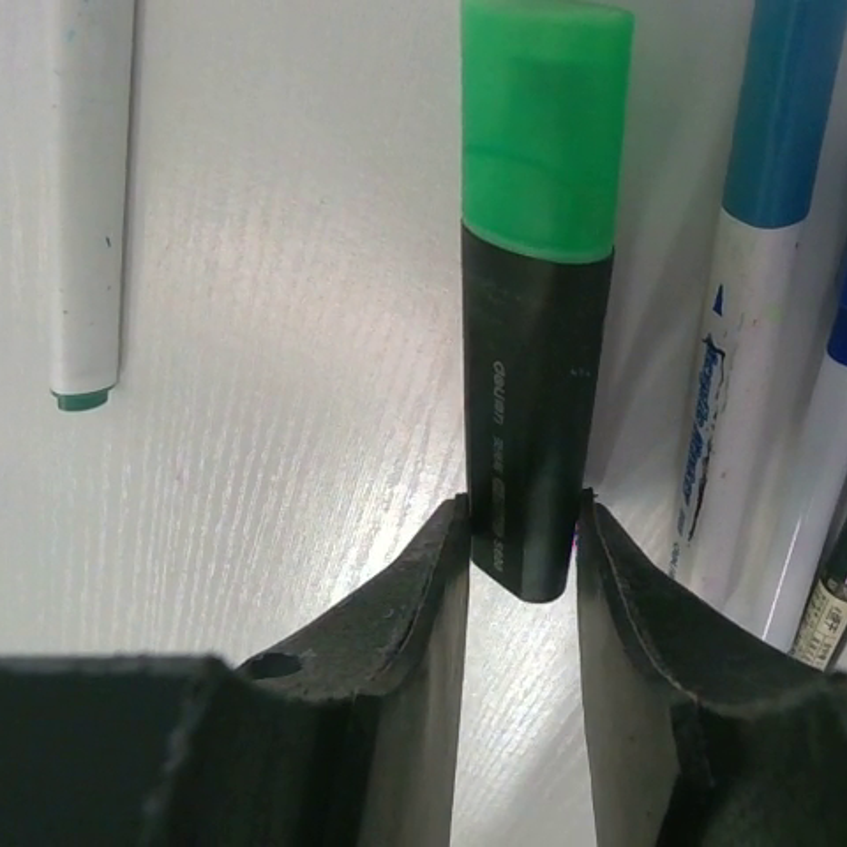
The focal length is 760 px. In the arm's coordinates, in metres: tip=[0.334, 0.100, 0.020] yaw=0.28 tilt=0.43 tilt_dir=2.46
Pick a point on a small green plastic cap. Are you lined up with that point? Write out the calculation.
Small green plastic cap: at (544, 44)
Where the gripper would land: (524, 510)
Offset right in the image ≈ 0.006 m
Offset up in the image ≈ 0.084 m
Image right, in the arm's axes = (cos(yaw), sin(yaw)) = (cos(0.28), sin(0.28)) = (0.961, 0.276)
Image up, in the arm's axes = (-sin(yaw), cos(yaw)) = (-0.276, 0.961)
Move = offset right * image right + offset up * image up = 0.006 * (0.961, 0.276) + 0.084 * (-0.276, 0.961) = (-0.017, 0.082) m
Target = tip + move = (0.334, 0.100) + (-0.017, 0.082) = (0.317, 0.182) m
Distance to move = sqrt((-0.017)^2 + 0.082^2) = 0.084 m
Lined up (within 0.02 m)? 0.084 >= 0.02, so no
